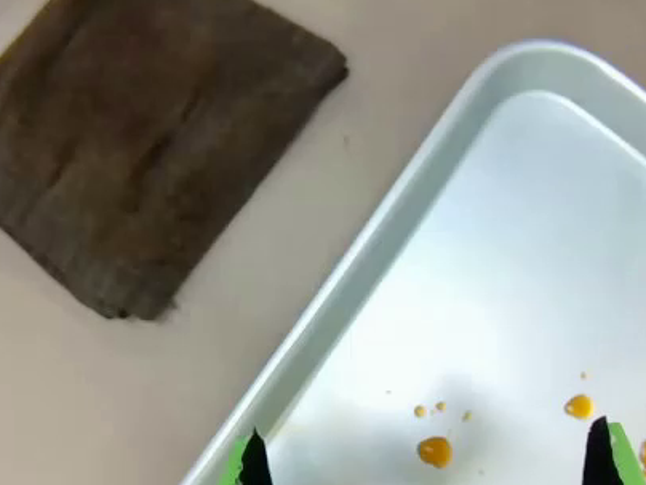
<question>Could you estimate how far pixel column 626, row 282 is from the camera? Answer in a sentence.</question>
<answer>I'd say 24.9 cm.</answer>
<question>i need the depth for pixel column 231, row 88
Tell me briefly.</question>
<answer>Depth: 26.0 cm.</answer>
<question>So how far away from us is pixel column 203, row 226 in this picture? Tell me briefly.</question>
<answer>24.6 cm or so.</answer>
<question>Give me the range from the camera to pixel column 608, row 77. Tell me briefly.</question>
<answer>About 24.6 cm from the camera.</answer>
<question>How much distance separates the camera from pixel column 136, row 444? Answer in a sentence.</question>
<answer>Its depth is about 23.5 cm.</answer>
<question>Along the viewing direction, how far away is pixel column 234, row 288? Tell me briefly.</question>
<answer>Estimated at 24.9 cm.</answer>
